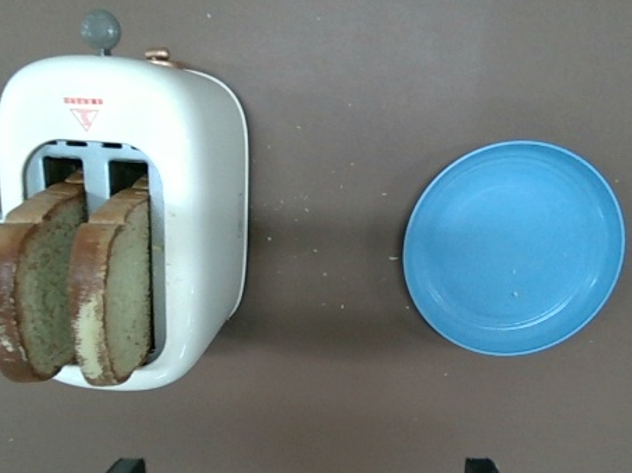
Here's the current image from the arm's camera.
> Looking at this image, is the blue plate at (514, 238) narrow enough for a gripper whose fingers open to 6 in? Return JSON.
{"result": false}
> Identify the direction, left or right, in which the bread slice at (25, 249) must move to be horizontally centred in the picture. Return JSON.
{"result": "right"}
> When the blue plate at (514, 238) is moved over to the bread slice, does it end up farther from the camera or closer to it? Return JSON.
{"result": "closer"}
